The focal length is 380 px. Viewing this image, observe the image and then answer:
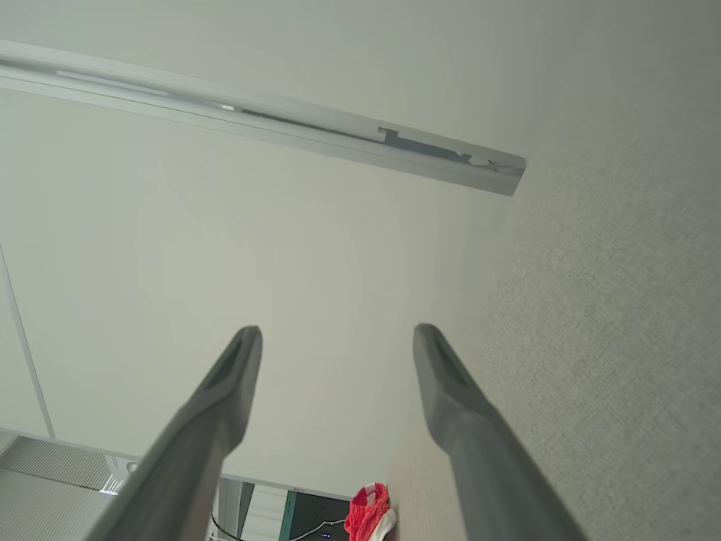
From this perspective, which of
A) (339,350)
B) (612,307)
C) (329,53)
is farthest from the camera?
(339,350)

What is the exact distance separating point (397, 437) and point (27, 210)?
0.985 meters

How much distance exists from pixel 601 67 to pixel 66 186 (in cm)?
86.0

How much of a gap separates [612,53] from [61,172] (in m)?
0.860

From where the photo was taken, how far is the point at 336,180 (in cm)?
68.0

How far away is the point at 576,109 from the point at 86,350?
107.6cm

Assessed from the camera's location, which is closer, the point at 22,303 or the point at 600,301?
the point at 600,301

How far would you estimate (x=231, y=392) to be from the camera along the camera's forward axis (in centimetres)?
8.2

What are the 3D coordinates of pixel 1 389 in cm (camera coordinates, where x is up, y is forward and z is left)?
(-33.3, 96.1, 100.1)

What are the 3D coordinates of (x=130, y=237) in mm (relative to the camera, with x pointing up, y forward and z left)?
(68, 742, 471)

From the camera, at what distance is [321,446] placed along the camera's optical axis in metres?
0.999

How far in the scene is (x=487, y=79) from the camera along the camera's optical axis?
1.985ft

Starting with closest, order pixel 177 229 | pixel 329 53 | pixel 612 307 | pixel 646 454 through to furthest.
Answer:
1. pixel 646 454
2. pixel 612 307
3. pixel 329 53
4. pixel 177 229

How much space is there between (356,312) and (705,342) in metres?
0.670

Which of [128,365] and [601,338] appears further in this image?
[128,365]

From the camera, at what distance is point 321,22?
573 millimetres

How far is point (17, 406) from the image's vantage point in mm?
990

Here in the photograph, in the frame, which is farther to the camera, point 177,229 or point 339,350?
point 339,350

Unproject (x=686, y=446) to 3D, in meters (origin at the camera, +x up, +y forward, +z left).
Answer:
(-0.068, 0.151, -0.127)

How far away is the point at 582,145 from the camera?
0.284 metres

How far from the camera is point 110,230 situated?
0.737 metres

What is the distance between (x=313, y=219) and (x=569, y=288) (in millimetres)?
526

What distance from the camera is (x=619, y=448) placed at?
0.596 feet
